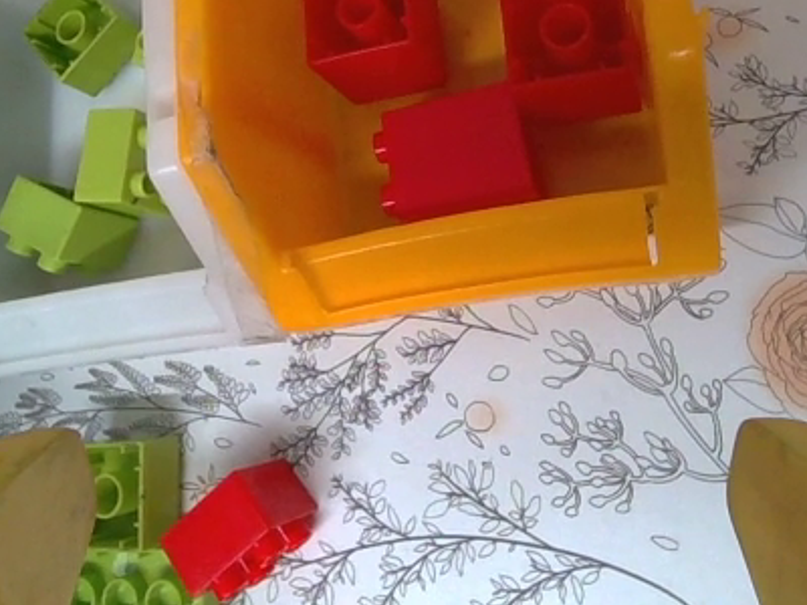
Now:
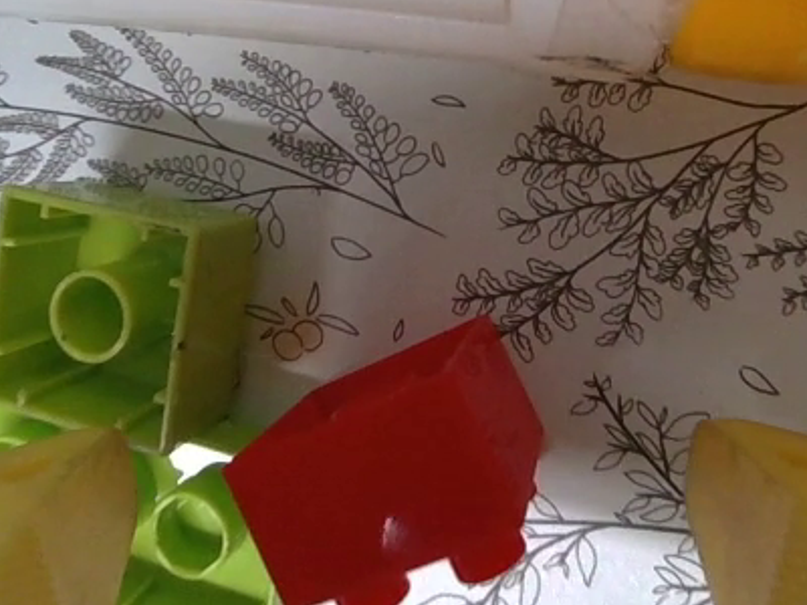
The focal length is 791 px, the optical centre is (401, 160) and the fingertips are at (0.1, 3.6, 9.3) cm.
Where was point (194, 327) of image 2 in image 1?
[149, 488]
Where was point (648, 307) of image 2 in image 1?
[349, 436]
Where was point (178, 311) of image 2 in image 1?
[140, 480]
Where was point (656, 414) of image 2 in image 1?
[363, 486]
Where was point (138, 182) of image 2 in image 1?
[126, 435]
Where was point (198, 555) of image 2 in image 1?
out of view
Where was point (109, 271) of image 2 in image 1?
[112, 473]
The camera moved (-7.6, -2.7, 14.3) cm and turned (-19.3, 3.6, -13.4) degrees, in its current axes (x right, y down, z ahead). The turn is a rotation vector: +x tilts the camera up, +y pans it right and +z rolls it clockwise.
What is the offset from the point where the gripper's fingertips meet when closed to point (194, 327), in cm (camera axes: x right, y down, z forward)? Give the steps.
In image 1: (149, 488)
Lens distortion: small
With the camera's turn undone = (149, 488) rotated by (19.3, -3.6, 13.4) degrees = (75, 142)
Shift in y = 142 - 327 = -185 px
Pixels from centre = 142 - 160 = -18 px
Depth = (focal length × move down - pixels from centre × move ahead) / shift = (791 × (-2.7) - (-18) × 14.3) / (-185) = (-2135.7 - (-257.4)) / (-185) = -1878.3 / (-185) = 10.2 cm
Right of the camera = (x - centre x) × depth / focal length = (194 - 401) × 10.2 / 791 = -2.7 cm
Down from the camera = (y - centre y) × depth / focal length = (327 - 160) × 10.2 / 791 = 2.2 cm
From the fingertips = (right, down, depth) - fingertips = (-2.7, 2.2, 10.2) - (0.1, 3.6, 9.3) = (-2.8, -1.4, 0.9) cm
Between the fingers? maybe
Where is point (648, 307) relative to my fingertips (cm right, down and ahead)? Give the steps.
In image 1: (349, 436)
Lens distortion: small
With the camera's turn undone = (349, 436) rotated by (19.3, -3.6, 13.4) degrees = (273, 138)
Shift in x = 273 - 648 = -375 px
Pixels from centre = 273 - 401 = -128 px
Depth = (focal length × move right - pixels from centre × move ahead) / shift = (791 × (-7.6) - (-128) × 14.3) / (-375) = (-6011.6 - (-1830.4)) / (-375) = -4181.2 / (-375) = 11.1 cm
Right of the camera = (x - centre x) × depth / focal length = (648 - 401) × 11.1 / 791 = 3.5 cm
Down from the camera = (y - centre y) × depth / focal length = (307 - 160) × 11.1 / 791 = 2.1 cm
From the fingertips = (right, down, depth) - fingertips = (3.5, 2.1, 11.1) - (0.1, 3.6, 9.3) = (3.4, -1.5, 1.8) cm
Between the fingers? no
